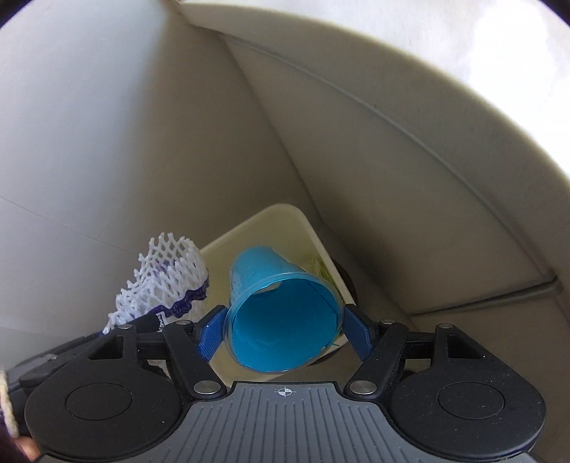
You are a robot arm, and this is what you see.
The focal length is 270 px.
Input: Is point (237, 110) nearer the camera than point (118, 343) is? (yes/no)
Output: No
Input: Depth-wise, how much farther is point (66, 234) than point (184, 40), in cm? Round it. Spell it out.
Output: Nine centimetres
Input: Is point (171, 310) more distant from the camera than 15 centimetres? (yes/no)
Output: Yes
Input: How far away from the viewer does point (312, 400) sit, in cm? Round it. Spell it out.
Output: Five centimetres
Input: 40 centimetres: is point (187, 105) farther than that from the camera? (yes/no)
Output: No
Input: Calculate the distance from point (184, 40) to point (118, 343). (Unit: cm) Round it. Spell it out.
Output: Thirty centimetres
Input: Can you measure point (66, 234) to point (237, 110), in cm? Round it. Spell it out.
Output: Thirty-one centimetres
